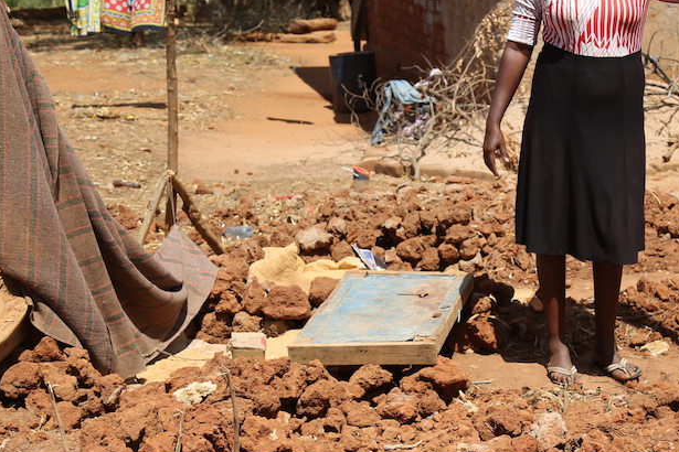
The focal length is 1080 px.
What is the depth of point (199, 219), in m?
4.961
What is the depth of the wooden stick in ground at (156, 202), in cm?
461.3
